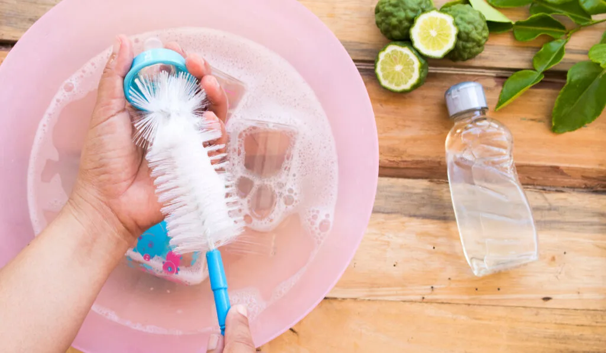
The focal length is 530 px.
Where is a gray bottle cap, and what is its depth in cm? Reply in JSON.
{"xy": [464, 97], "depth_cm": 42.1}
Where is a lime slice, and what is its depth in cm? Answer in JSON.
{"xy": [400, 67], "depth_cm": 43.6}
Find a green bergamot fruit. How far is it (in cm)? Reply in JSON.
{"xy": [468, 32], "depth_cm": 42.7}
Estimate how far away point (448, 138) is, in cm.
45.3
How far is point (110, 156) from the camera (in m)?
0.388
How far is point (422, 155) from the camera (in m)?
0.460
